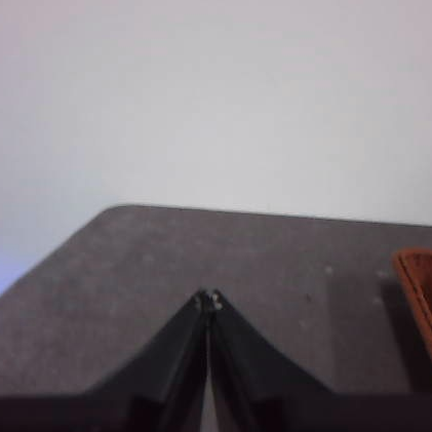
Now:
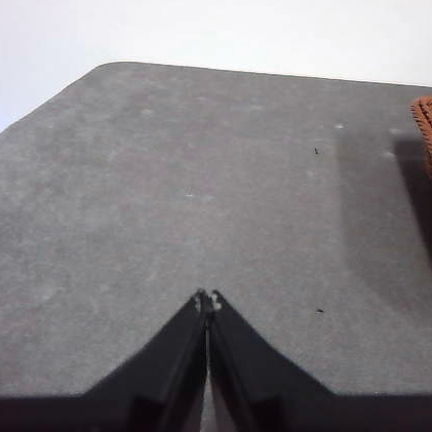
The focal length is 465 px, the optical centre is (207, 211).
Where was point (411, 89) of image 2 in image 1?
[394, 228]
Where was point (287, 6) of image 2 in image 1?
[275, 157]
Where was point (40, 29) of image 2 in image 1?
[52, 178]
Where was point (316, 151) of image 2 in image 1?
[308, 297]
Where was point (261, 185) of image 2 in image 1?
hidden
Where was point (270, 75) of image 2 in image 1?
[262, 215]
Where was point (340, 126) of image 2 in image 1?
[329, 270]
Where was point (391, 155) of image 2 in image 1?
[379, 301]
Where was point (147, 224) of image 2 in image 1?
hidden
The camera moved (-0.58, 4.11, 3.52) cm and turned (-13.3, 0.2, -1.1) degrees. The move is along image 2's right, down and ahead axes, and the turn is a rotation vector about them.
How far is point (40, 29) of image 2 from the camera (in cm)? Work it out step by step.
Match in image 1: (52, 178)
Lens distortion: small
Without the rotation = (52, 178) rotated by (13.3, -0.2, 1.1) degrees = (45, 62)
Parallax in y = 62 - 29 = 33 px
Pixels from centre = 62 - 211 = -149 px
Depth = (focal length × move down - pixels from centre × move ahead) / parallax = (465 × 4.11 - (-149) × 3.52) / 33 = (1911.15 - (-524.48)) / 33 = 2435.63 / 33 = 73.8 cm
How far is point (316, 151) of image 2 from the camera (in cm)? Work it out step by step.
Match in image 1: (308, 297)
Lens distortion: small
Without the rotation = (308, 297) rotated by (13.3, -0.2, 1.1) degrees = (304, 190)
Parallax in y = 190 - 151 = 39 px
Pixels from centre = 190 - 211 = -21 px
Depth = (focal length × move down - pixels from centre × move ahead) / parallax = (465 × 4.11 - (-21) × 3.52) / 39 = (1911.15 - (-73.92)) / 39 = 1985.07 / 39 = 50.9 cm
